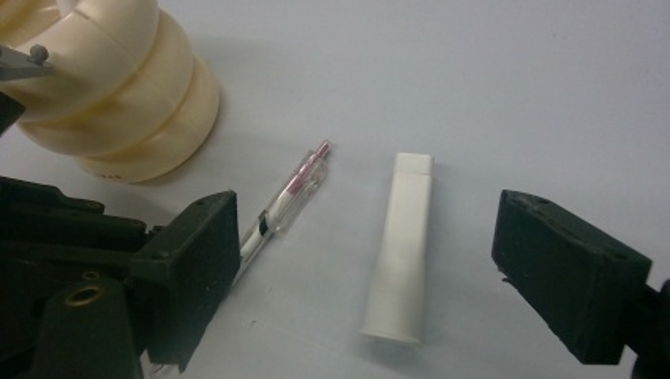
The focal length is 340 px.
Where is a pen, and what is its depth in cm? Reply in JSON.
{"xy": [288, 196], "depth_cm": 18.8}
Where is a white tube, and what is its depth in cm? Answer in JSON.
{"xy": [403, 243], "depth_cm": 15.0}
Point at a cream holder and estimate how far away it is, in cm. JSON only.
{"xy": [109, 101], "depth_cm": 16.5}
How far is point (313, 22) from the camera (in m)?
0.254
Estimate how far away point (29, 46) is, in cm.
13.7
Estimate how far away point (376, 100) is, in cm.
21.2
